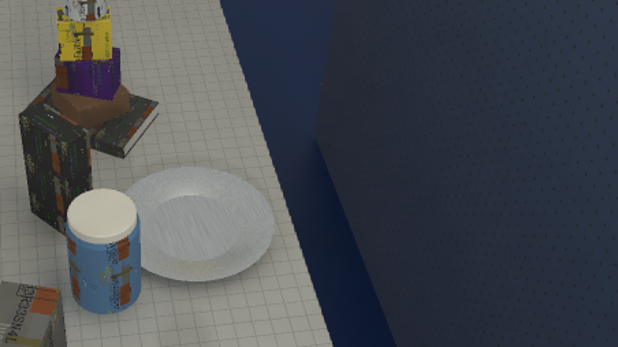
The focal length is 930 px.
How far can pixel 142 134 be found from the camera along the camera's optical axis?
55.49 inches

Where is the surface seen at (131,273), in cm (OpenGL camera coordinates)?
(-21.6, -12.3, -111.6)

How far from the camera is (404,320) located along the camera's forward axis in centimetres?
195.3

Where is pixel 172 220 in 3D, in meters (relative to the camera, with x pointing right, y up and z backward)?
(-0.189, -0.065, -1.275)

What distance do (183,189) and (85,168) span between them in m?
0.189

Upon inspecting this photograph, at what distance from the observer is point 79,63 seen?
1.323 m

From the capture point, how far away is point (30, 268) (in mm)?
1185

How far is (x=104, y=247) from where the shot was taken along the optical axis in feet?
3.477

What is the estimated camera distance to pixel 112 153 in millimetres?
1364

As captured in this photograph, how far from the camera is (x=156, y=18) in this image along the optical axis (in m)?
1.648

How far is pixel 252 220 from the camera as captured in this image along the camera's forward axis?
4.215 ft

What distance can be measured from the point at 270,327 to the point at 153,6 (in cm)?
75.2
